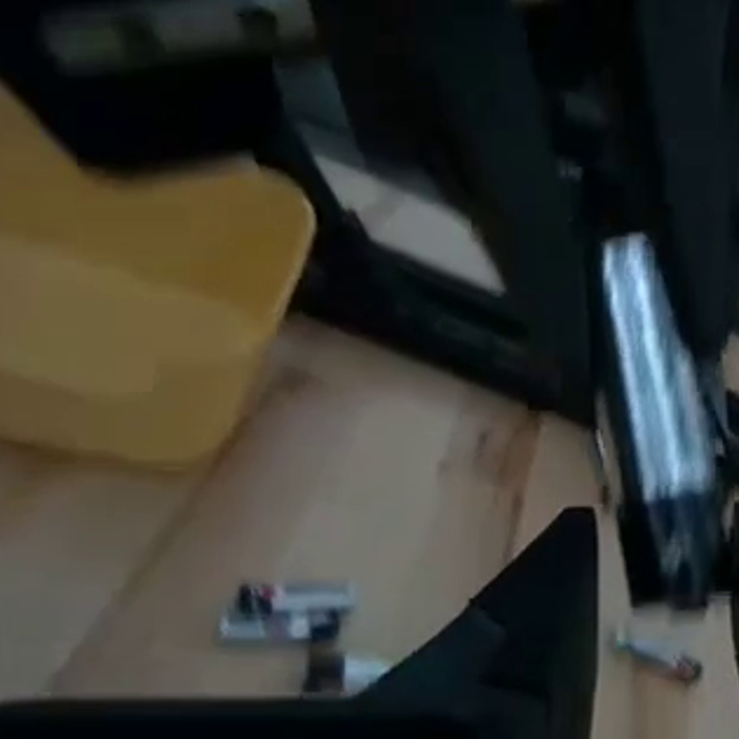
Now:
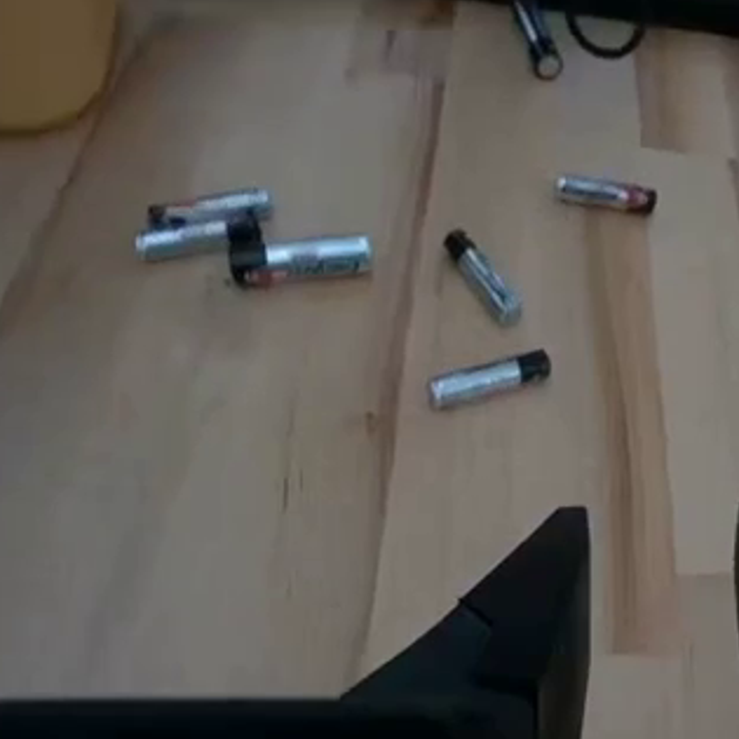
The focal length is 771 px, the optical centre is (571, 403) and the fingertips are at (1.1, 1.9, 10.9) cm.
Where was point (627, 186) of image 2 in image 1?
[678, 657]
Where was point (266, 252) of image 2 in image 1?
[345, 662]
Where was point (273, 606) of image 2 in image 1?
out of view
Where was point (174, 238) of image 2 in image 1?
[257, 629]
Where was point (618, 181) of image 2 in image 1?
[671, 652]
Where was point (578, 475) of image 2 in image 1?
out of view
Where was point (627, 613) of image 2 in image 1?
out of view
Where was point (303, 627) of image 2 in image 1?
out of view
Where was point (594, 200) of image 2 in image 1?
[649, 662]
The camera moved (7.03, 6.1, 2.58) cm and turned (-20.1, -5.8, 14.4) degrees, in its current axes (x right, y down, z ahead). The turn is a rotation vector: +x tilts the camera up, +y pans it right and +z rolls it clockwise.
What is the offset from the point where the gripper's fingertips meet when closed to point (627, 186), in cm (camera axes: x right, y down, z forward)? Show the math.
In image 1: (678, 657)
Lens distortion: small
Without the rotation = (678, 657) rotated by (20.1, 5.8, -14.4) degrees = (778, 340)
Parallax in y = 340 - 186 = 154 px
Pixels from centre = 340 - 403 = -63 px
Depth = (focal length * move down - pixels from centre * move ahead) / parallax = (771 * 6.1 - (-63) * 2.58) / 154 = (4703.1 - (-162.54)) / 154 = 4865.64 / 154 = 31.6 cm
Right of the camera = (x - centre x) * depth / focal length = (627 - 571) * 31.6 / 771 = 2.3 cm
Down from the camera = (y - centre y) * depth / focal length = (186 - 403) * 31.6 / 771 = -8.9 cm
From the fingertips = (right, down, depth) - fingertips = (2.3, -8.9, 31.6) - (1.1, 1.9, 10.9) = (1.2, -10.8, 20.7) cm
Between the fingers? no
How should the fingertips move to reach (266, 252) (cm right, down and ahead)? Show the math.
In image 1: (345, 662)
Lens distortion: small
Without the rotation = (345, 662) rotated by (20.1, 5.8, -14.4) degrees = (471, 417)
Parallax in x = 471 - 266 = 205 px
Pixels from centre = 471 - 571 = -100 px
Depth = (focal length * move right - pixels from centre * move ahead) / parallax = (771 * 7.03 - (-100) * 2.58) / 205 = (5420.13 - (-258)) / 205 = 5678.13 / 205 = 27.7 cm
Right of the camera = (x - centre x) * depth / focal length = (266 - 571) * 27.7 / 771 = -11.0 cm
Down from the camera = (y - centre y) * depth / focal length = (252 - 403) * 27.7 / 771 = -5.4 cm
From the fingertips = (right, down, depth) - fingertips = (-11.0, -5.4, 27.7) - (1.1, 1.9, 10.9) = (-12.1, -7.3, 16.8) cm
Between the fingers? no
